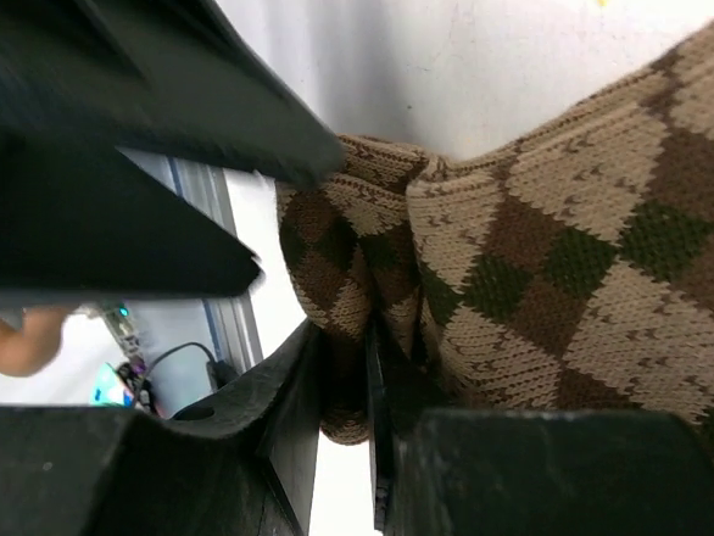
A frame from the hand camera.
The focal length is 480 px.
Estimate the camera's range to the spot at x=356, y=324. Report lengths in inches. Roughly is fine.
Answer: Roughly 5 inches.
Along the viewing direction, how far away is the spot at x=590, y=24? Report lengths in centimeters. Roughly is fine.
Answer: Roughly 9 centimeters.
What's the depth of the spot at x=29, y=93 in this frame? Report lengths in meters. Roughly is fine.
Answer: Roughly 0.07 meters.
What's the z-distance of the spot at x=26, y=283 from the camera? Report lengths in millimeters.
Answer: Roughly 103 millimeters.
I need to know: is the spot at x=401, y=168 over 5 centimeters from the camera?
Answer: Yes.
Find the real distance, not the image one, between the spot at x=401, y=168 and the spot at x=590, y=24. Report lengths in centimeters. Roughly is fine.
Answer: Roughly 5 centimeters.
